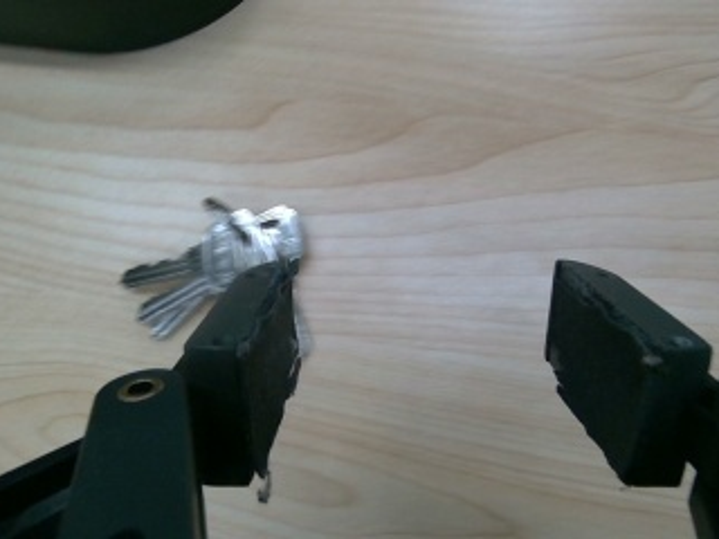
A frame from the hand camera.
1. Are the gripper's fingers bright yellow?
No, the gripper's fingers are dark, close to black.
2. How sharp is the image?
Somewhat blurry
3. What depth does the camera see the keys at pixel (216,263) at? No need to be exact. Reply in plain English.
Looks like 172 mm.
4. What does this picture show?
A bunch of silver-coloured keys lies on a pale wood-grain surface, partly behind one of two dark gripper fingers, with a dark object at the top left edge.
